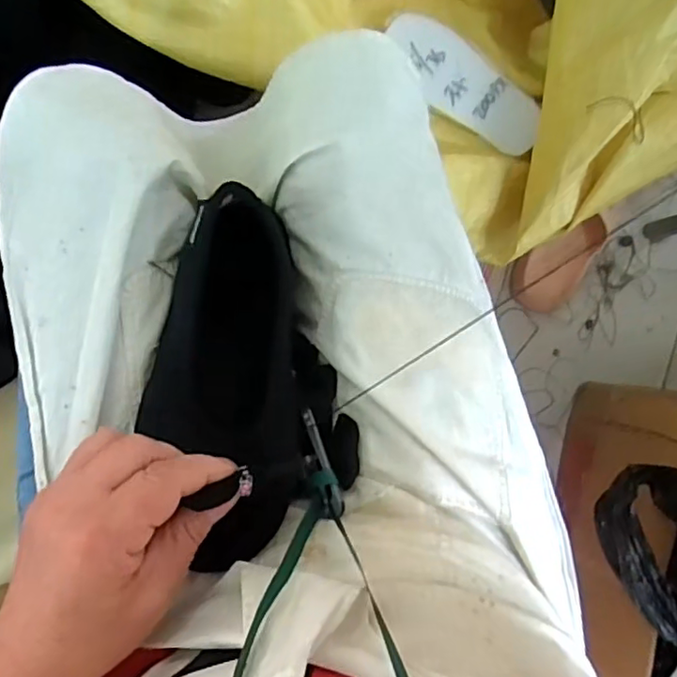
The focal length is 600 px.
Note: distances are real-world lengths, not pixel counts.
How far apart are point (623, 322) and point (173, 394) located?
0.745 metres

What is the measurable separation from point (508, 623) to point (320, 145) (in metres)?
0.293

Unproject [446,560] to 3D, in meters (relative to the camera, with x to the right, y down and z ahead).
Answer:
(0.062, 0.128, 0.347)

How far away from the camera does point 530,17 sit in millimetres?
728

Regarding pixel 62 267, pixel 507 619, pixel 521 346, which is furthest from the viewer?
pixel 521 346

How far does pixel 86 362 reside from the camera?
1.173 ft

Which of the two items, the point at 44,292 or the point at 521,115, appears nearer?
the point at 44,292

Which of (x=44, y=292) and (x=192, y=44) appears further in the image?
(x=192, y=44)

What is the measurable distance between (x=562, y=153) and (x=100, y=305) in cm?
46.7

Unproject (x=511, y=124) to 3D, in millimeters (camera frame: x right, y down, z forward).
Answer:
(186, -231, 650)

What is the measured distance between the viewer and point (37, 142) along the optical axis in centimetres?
36.6

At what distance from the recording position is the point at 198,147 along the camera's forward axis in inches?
18.01

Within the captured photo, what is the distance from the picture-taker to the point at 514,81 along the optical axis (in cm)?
65.7

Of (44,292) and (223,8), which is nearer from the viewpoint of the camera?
(44,292)

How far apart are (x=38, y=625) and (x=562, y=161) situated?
57.3 centimetres

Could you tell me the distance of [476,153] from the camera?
64.5 centimetres

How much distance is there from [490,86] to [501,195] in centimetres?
11.7

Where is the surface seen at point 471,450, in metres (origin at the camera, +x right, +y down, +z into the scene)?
(0.083, 0.070, 0.376)

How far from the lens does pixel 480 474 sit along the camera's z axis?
375 mm

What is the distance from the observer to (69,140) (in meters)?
0.366

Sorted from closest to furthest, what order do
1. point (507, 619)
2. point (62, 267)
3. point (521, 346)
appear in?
point (507, 619) → point (62, 267) → point (521, 346)

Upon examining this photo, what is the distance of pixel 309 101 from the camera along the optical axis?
0.392 meters

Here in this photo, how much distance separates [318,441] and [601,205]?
0.423 meters
